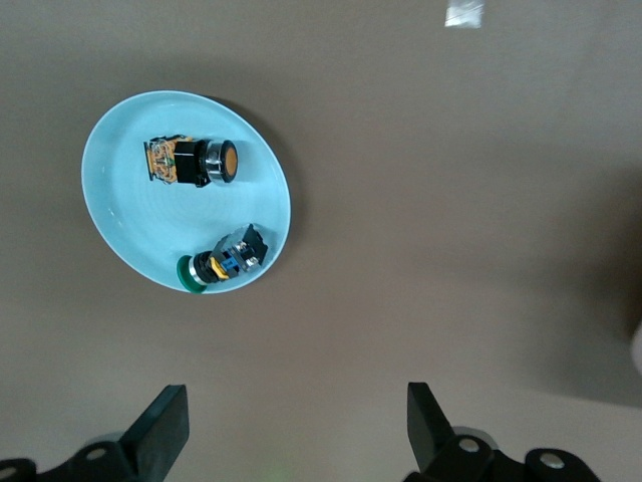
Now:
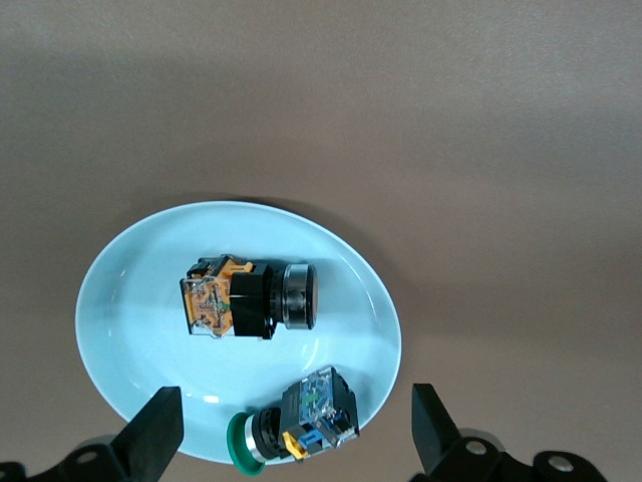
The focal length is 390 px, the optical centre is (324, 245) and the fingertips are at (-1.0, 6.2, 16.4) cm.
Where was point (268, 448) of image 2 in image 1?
[204, 273]
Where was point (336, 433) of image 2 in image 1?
[244, 259]
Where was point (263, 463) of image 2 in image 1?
[203, 287]
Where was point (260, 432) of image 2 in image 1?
[198, 262]
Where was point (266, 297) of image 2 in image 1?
[196, 155]
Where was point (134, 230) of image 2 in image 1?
[119, 107]
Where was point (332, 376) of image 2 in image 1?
[249, 228]
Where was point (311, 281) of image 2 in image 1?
[226, 149]
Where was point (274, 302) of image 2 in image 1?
[201, 160]
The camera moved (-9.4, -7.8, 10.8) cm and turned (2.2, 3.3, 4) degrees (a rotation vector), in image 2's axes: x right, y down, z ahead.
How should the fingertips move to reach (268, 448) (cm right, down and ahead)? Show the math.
In image 1: (204, 273)
Lens distortion: small
Corrected for the turn = (204, 273) rotated by (-2.2, -3.3, -4) degrees = (181, 298)
Parallax in y = 298 - 448 = -150 px
Pixels from centre = 298 - 245 = 53 px
Depth = (focal length · move down - pixels from centre · move ahead) / parallax = (390 · (-7.8) - 53 · 10.8) / (-150) = (-3042 - 572.4) / (-150) = -3614.4 / (-150) = 24.1 cm
Right of the camera ≈ -3.5 cm
Down from the camera ≈ 12.7 cm
From the fingertips = (right, down, depth) - fingertips = (-3.5, 12.7, 24.1) - (-1.0, 6.2, 16.4) = (-2.5, 6.5, 7.7) cm
Between the fingers? no
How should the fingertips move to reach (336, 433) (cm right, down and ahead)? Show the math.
In image 1: (244, 259)
Lens distortion: small
Corrected for the turn = (244, 259) rotated by (-2.2, -3.3, -4) degrees = (222, 281)
Parallax in y = 281 - 433 = -152 px
Pixels from centre = 281 - 245 = 36 px
Depth = (focal length · move down - pixels from centre · move ahead) / parallax = (390 · (-7.8) - 36 · 10.8) / (-152) = (-3042 - 388.8) / (-152) = -3430.8 / (-152) = 22.6 cm
Right of the camera = (x - centre x) · depth / focal length = (336 - 324) · 22.6 / 390 = 0.7 cm
Down from the camera = (y - centre y) · depth / focal length = (433 - 245) · 22.6 / 390 = 10.9 cm
From the fingertips = (right, down, depth) - fingertips = (0.7, 10.9, 22.6) - (-1.0, 6.2, 16.4) = (1.7, 4.7, 6.2) cm
Between the fingers? no
